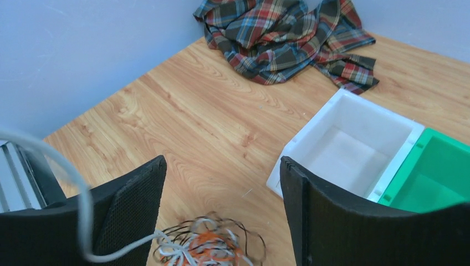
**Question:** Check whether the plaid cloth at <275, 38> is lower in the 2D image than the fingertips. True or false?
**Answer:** False

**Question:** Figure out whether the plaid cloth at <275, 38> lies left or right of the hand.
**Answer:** Right

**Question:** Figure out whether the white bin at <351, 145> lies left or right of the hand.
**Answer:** Right

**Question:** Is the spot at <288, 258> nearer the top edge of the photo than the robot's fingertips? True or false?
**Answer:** False

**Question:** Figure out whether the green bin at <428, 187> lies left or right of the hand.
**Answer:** Right

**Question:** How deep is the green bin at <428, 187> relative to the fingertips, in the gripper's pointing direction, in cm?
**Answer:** Approximately 7.6 centimetres

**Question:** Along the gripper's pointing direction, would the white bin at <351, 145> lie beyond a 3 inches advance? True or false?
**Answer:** True

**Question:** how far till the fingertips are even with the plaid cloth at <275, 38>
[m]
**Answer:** Approximately 0.413 metres

